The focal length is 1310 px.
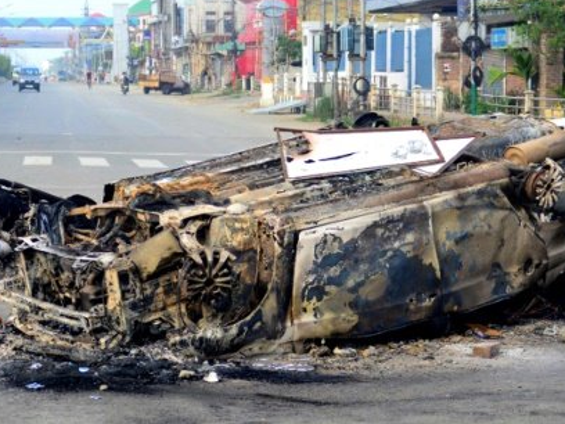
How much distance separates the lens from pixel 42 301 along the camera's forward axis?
876 cm

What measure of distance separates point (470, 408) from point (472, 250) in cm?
174

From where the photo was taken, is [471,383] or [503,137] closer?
[471,383]

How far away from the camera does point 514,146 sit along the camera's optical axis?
32.0 ft

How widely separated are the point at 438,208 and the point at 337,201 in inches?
26.5

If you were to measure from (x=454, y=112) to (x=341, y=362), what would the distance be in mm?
36214

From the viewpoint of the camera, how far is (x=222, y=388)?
778 centimetres

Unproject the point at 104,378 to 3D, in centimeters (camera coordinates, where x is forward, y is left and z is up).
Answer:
(799, 107, -100)

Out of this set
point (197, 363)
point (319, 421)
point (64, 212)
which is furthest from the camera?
point (64, 212)

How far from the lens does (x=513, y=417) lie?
7068mm

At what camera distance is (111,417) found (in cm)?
709

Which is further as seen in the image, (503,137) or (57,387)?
(503,137)

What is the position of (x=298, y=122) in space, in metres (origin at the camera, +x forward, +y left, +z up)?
(51.01, -0.62, 3.47)

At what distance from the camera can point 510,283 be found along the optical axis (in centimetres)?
906

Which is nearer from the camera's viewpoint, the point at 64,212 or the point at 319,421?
the point at 319,421

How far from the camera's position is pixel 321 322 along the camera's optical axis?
8368 millimetres

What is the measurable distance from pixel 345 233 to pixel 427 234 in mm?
597

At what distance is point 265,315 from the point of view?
27.4 feet

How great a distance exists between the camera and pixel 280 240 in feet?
27.1

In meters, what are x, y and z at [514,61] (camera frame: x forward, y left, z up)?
(46.53, -8.30, 5.38)

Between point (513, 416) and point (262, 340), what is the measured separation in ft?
6.24

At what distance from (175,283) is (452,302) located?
1.86 meters

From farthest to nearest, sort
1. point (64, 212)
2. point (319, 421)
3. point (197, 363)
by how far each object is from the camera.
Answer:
point (64, 212)
point (197, 363)
point (319, 421)
